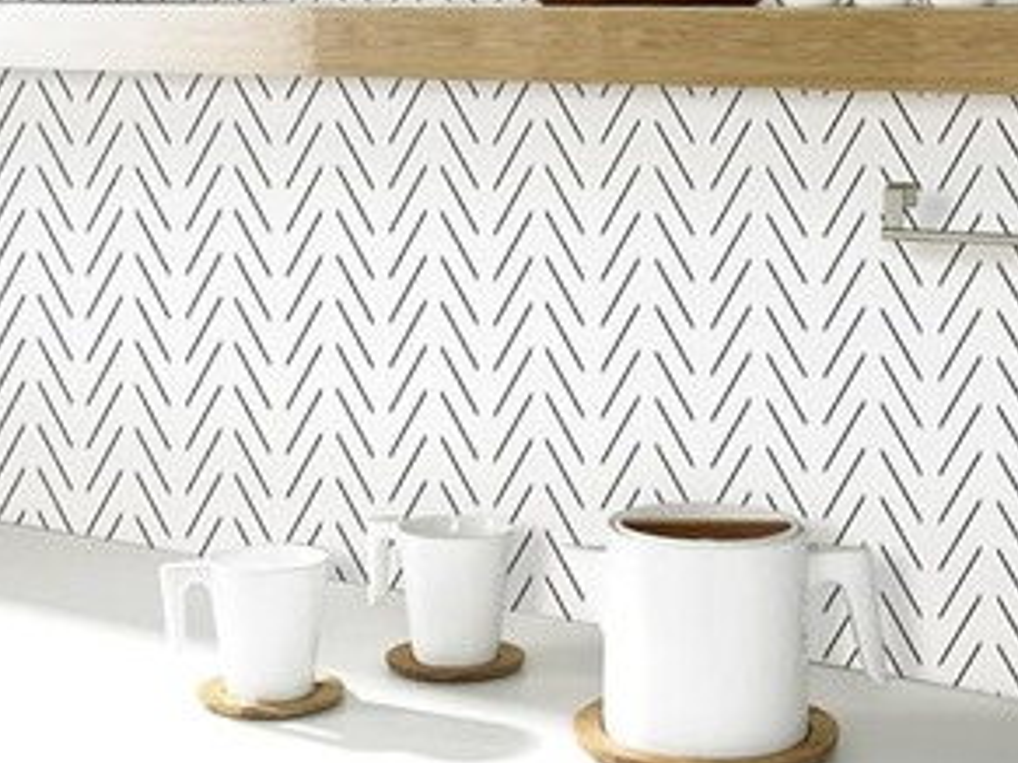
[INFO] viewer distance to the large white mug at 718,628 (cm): 185
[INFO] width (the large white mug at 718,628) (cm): 14
